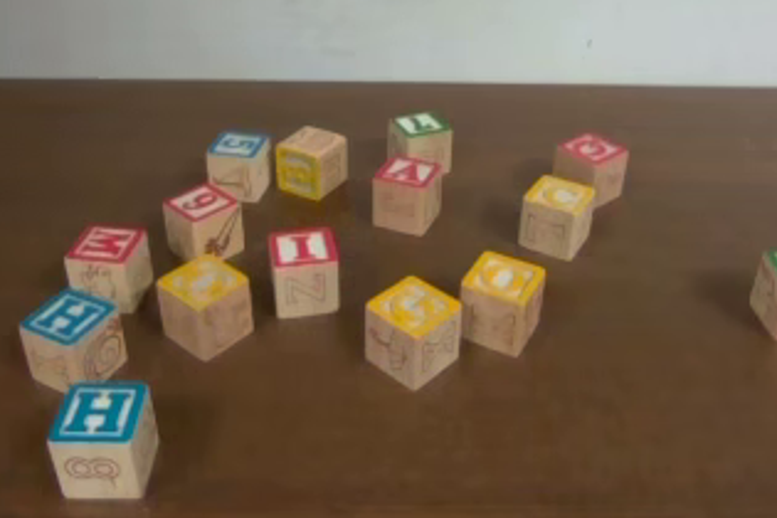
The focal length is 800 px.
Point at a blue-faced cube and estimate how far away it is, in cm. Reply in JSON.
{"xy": [72, 334], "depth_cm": 33.0}
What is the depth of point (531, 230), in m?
0.414
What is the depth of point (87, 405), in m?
0.290
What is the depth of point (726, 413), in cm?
31.8
